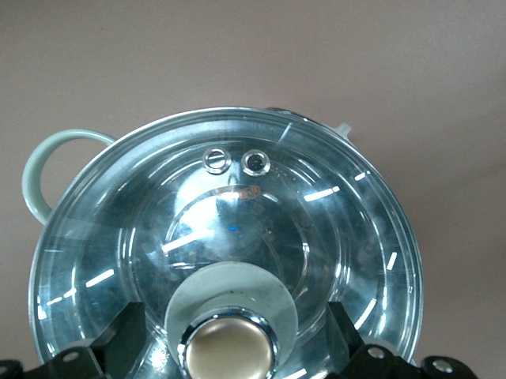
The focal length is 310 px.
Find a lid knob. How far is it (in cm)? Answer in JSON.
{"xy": [227, 350], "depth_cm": 12.7}
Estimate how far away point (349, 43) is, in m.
0.313
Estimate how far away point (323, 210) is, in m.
0.182
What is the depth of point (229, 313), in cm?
12.8
